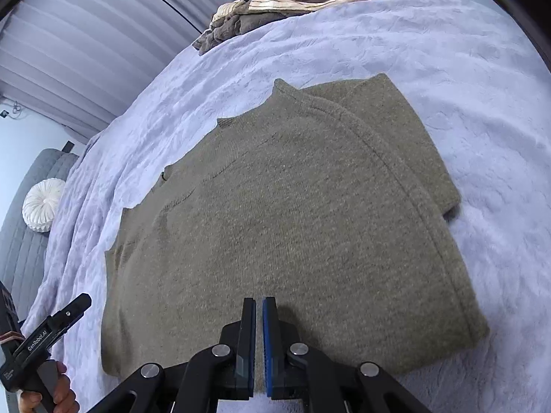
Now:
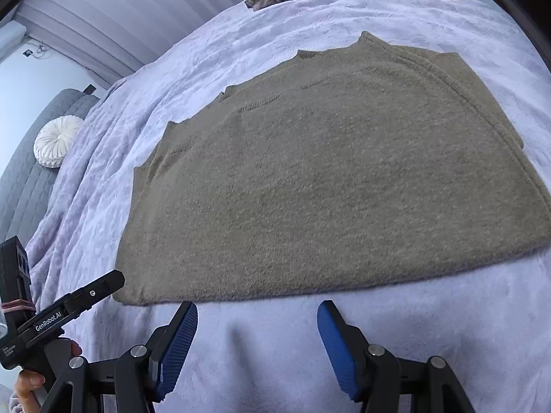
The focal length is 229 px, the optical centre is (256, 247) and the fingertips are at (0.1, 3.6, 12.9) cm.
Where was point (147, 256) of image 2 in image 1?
[121, 341]
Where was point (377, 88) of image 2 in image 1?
[278, 166]
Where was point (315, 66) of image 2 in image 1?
[230, 140]
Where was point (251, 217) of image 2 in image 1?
[174, 326]
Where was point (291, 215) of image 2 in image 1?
[197, 329]
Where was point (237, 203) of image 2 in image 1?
[164, 313]
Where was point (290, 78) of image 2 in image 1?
[207, 161]
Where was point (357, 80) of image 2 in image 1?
[259, 159]
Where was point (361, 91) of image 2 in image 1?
[262, 174]
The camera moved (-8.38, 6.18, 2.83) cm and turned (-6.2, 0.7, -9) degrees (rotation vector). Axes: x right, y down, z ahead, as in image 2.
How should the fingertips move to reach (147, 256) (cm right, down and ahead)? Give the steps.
Match in image 1: (121, 341)
Lens distortion: too large to triangulate
Depth by eye ≈ 23.6 cm
Right of the camera ≈ -12.2 cm
Down from the camera ≈ 1.1 cm
Offset = (right, down, depth) − fingertips = (-12.2, 1.1, 23.6) − (0.1, 3.6, 12.9) = (-12.3, -2.5, 10.7) cm
Would closing now pinch that exact spot? no
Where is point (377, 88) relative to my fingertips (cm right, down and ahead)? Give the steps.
Match in image 1: (278, 166)
Lens distortion: too large to triangulate
Depth by eye ≈ 15.3 cm
Right of the camera ≈ 11.3 cm
Down from the camera ≈ -14.8 cm
Offset = (right, down, depth) − fingertips = (11.3, -14.8, 15.3) − (0.1, 3.6, 12.9) = (11.2, -18.4, 2.4) cm
Would closing now pinch that exact spot? no
